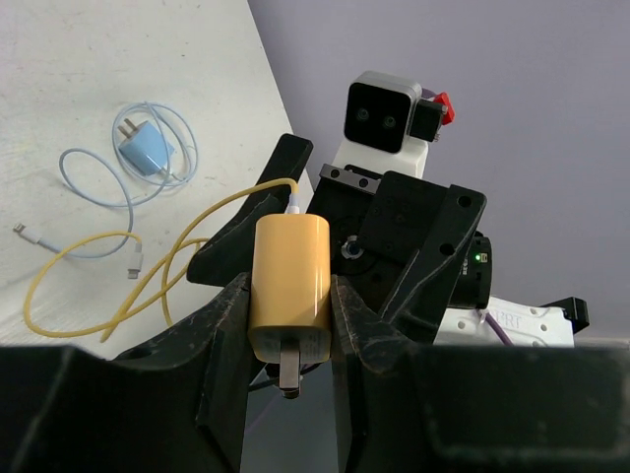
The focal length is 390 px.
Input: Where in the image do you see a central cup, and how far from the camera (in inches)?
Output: I don't see a central cup.
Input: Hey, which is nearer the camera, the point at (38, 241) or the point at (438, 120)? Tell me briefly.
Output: the point at (438, 120)
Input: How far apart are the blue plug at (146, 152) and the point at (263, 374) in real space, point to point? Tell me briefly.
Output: About 13.4 inches apart.
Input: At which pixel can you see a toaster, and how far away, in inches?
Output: There isn't a toaster in this view.
